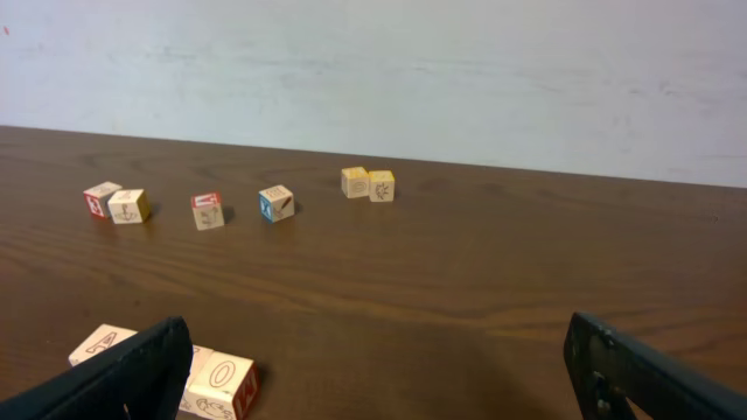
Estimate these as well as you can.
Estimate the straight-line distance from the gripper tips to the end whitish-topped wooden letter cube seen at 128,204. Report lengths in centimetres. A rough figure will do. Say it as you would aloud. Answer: Forty-two centimetres
